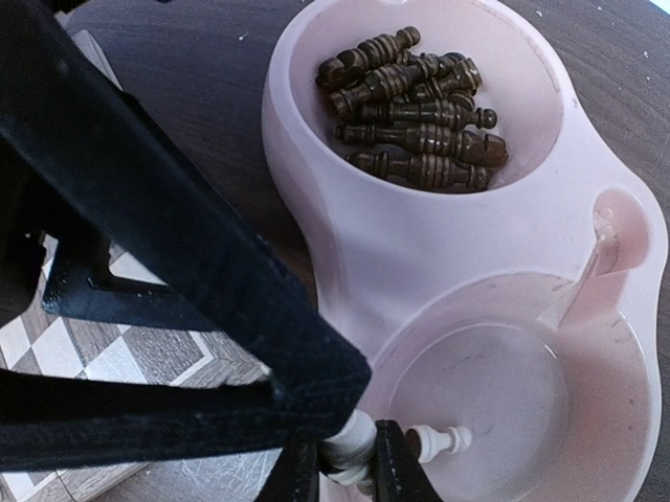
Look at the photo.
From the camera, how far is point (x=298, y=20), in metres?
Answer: ~0.141 m
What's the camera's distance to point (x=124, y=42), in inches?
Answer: ~8.4 in
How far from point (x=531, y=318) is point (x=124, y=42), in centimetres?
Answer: ~32.9 cm
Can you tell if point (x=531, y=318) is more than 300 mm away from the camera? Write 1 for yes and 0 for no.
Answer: 0
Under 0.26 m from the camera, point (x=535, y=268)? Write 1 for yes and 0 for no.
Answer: 1
